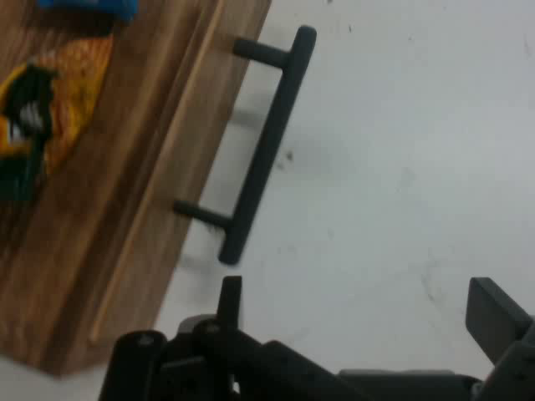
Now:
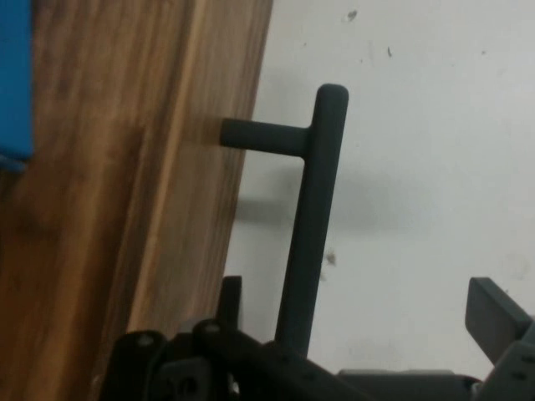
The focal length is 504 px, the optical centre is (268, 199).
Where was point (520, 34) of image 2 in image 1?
[435, 32]
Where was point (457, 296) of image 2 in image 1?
[366, 190]
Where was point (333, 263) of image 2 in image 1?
[290, 159]
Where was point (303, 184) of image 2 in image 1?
[279, 85]
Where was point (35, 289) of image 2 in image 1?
[127, 83]
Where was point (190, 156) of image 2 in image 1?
[217, 43]
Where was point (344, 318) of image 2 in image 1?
[290, 195]
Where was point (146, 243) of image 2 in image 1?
[189, 77]
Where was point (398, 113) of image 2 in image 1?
[349, 69]
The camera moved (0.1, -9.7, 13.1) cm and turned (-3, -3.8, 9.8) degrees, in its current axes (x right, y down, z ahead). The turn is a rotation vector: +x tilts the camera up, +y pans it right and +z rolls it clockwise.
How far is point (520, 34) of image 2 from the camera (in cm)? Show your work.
Same point in image 1: (435, 32)
Lens distortion: small
Without the rotation = (435, 32) rotated by (3, 3.8, -9.8) degrees = (442, -32)
Shift in x = 442 − 520 = -78 px
Pixels from centre = 442 − 268 = 174 px
Depth = (focal length × move right − pixels from centre × move ahead) ÷ shift = (504 × 0.1 − 174 × 13.1) ÷ (-78) = (50.4 − 2279.4) ÷ (-78) = -2229 ÷ (-78) = 28.6 cm
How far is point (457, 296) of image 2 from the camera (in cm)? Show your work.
Same point in image 1: (366, 190)
Lens distortion: small
Without the rotation = (366, 190) rotated by (3, 3.8, -9.8) degrees = (396, 144)
Shift in y = 144 − 296 = -152 px
Pixels from centre = 144 − 199 = -55 px
Depth = (focal length × move down − pixels from centre × move ahead) ÷ shift = (504 × (-9.7) − (-55) × 13.1) ÷ (-152) = (-4888.8 − (-720.5)) ÷ (-152) = -4168.3 ÷ (-152) = 27.4 cm
